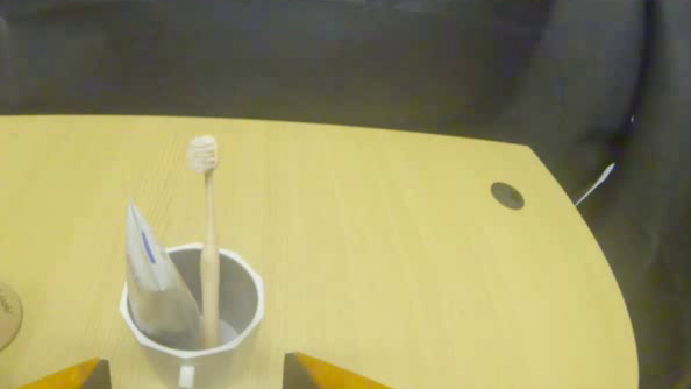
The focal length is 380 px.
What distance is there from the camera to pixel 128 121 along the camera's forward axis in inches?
18.48

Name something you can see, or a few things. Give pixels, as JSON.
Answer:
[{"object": "cup", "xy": [197, 320]}]

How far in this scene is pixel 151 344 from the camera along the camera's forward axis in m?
0.14

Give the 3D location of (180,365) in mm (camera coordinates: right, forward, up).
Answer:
(-71, 150, -94)

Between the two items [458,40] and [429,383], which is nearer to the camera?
[429,383]

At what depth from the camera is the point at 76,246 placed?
0.27 metres

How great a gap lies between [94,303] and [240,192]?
20.6cm

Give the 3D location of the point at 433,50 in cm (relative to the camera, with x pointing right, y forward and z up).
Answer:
(15.6, 54.1, 24.3)

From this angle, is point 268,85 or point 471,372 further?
point 268,85

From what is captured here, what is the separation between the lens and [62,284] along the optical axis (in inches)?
9.30

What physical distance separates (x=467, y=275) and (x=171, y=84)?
1.681 ft

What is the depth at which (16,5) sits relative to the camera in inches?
14.07

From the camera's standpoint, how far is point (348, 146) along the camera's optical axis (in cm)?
52.2

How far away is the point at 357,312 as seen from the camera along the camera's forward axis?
30.1 cm

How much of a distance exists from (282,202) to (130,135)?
9.67 inches

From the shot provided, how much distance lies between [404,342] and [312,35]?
1.515ft

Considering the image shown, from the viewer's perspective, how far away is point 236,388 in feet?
0.72

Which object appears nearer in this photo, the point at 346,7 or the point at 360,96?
the point at 346,7
